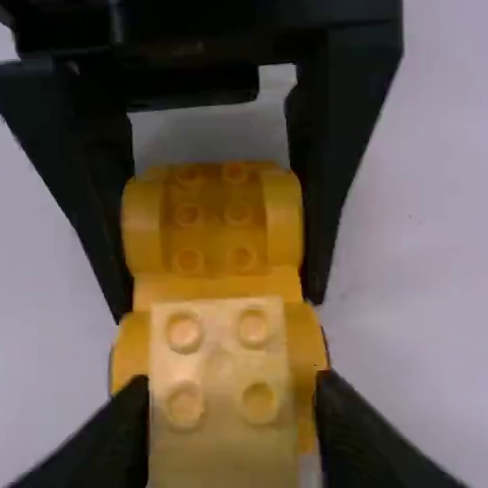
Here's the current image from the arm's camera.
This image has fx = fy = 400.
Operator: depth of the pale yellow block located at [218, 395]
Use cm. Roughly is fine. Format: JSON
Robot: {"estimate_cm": 9}
